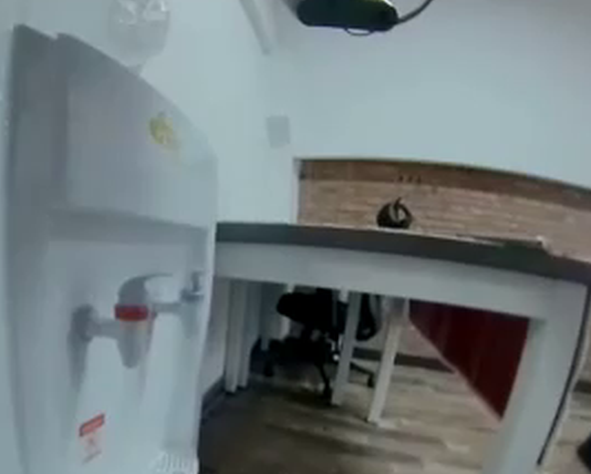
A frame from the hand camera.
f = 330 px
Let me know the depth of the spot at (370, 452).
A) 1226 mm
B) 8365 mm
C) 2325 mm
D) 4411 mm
A
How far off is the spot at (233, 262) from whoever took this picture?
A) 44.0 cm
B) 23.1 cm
A
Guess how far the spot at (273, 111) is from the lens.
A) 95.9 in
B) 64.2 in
A
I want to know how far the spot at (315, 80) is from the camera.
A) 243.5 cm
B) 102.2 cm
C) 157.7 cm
A
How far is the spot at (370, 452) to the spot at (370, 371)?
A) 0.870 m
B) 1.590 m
A
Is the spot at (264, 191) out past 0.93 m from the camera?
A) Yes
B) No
A
